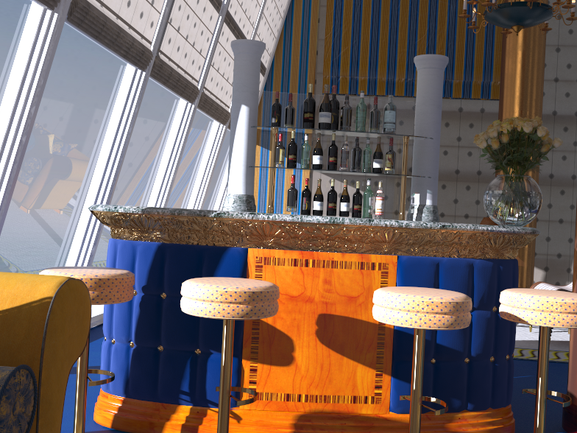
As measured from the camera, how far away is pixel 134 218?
3.05 meters

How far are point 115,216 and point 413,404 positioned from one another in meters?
1.59

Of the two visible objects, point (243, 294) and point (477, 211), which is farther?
point (477, 211)

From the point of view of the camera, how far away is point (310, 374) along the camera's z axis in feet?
9.91

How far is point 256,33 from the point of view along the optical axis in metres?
8.27

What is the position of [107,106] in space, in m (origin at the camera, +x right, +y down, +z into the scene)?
(-7.26, -4.40, 26.22)

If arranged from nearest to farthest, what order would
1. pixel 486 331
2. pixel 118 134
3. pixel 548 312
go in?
pixel 548 312, pixel 486 331, pixel 118 134

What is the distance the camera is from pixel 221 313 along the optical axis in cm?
243

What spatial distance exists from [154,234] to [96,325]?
9.68 feet

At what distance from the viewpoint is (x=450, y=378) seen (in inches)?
122

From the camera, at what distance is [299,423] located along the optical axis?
300 cm

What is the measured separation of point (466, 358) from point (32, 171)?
23540mm

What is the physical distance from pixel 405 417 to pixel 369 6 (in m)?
7.54

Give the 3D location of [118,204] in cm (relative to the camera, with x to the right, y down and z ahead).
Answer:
(-700, -50, 2706)

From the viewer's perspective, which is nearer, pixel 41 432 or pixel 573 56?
pixel 41 432

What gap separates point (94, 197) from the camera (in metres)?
5.28

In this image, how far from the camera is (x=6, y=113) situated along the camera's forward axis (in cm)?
378

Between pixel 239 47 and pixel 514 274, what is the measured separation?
2.26 m

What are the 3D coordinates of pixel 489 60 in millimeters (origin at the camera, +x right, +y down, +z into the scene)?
(2862, -2225, 9228)

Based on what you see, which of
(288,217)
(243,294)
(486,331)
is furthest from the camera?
(486,331)

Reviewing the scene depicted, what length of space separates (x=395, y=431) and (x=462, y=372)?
0.43 meters

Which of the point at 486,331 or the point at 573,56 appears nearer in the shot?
the point at 486,331

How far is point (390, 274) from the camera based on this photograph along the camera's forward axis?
3.05 m
